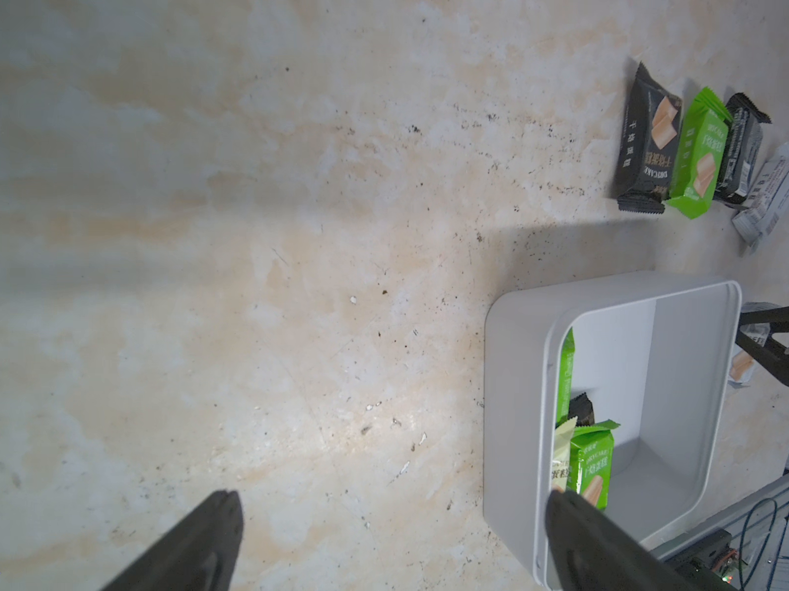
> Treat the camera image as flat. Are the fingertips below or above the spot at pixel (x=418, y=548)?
In the camera image, the fingertips are above the spot at pixel (x=418, y=548).
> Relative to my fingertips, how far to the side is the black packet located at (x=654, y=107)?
My estimate is 19.4 cm to the right.
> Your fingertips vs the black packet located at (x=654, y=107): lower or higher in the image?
The fingertips are lower in the image.
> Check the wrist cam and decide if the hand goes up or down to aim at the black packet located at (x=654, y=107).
The gripper should go up.
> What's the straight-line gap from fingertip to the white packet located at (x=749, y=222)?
Around 43.8 cm, I'd say.
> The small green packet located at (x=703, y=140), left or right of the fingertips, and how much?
From here, 25.7 cm to the right.
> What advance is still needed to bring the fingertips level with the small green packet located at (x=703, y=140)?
The small green packet located at (x=703, y=140): 22.5 cm.
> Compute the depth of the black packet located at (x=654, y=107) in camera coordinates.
It's about 23.2 cm away.
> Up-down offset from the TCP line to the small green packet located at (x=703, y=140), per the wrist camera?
7.8 cm up in the wrist view.
